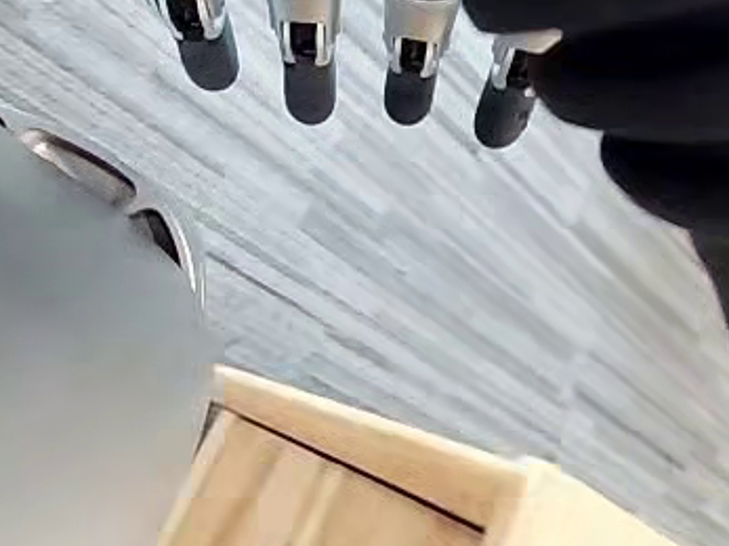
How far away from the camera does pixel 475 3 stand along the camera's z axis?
6.4 centimetres

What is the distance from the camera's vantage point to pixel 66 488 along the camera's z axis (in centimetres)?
13.8

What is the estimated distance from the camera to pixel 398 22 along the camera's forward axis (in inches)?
6.20

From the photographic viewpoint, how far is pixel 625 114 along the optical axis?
0.057 m

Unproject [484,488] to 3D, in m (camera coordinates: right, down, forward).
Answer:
(0.063, 0.112, 0.338)

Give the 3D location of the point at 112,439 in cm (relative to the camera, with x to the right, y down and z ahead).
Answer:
(-5.3, 3.5, 14.7)

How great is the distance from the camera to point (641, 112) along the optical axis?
0.182 feet

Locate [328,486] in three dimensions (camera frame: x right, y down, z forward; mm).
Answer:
(-24, 149, 470)

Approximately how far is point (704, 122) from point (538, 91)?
21mm

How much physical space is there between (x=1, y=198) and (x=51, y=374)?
0.130ft

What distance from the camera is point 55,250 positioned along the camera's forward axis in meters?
0.149

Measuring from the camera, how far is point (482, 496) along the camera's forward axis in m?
0.337

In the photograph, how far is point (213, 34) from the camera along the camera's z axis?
0.151 metres

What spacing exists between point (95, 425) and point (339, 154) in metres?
0.605

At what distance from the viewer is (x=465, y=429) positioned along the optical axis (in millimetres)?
824
